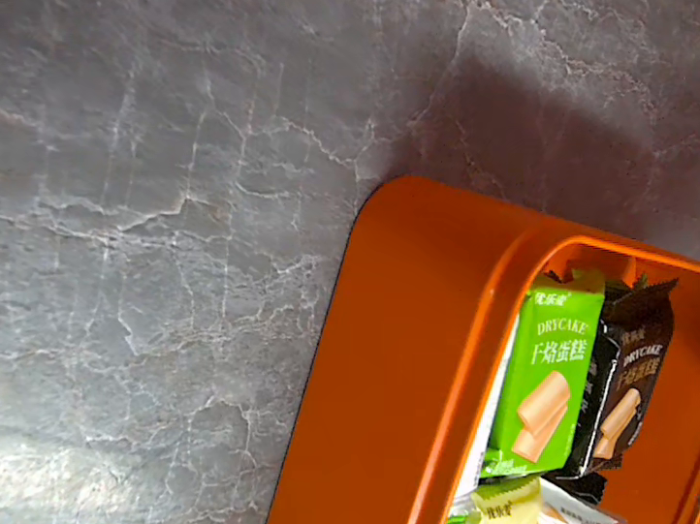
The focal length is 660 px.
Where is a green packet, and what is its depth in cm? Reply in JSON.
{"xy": [541, 392], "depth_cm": 23.4}
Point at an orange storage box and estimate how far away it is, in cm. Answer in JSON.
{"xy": [444, 260], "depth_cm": 18.2}
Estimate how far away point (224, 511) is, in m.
0.21
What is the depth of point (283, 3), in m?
0.17
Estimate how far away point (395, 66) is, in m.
0.20
